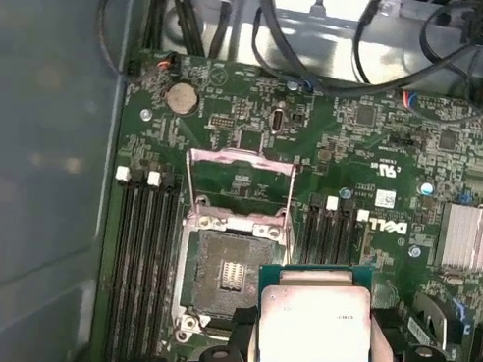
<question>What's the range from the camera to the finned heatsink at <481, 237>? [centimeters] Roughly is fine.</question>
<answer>26 centimeters</answer>
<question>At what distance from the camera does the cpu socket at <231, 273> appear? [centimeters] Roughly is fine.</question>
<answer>27 centimeters</answer>
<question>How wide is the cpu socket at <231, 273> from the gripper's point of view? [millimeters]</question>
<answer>76 millimeters</answer>
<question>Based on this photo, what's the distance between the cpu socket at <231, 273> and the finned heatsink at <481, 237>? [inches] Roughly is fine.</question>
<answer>7 inches</answer>
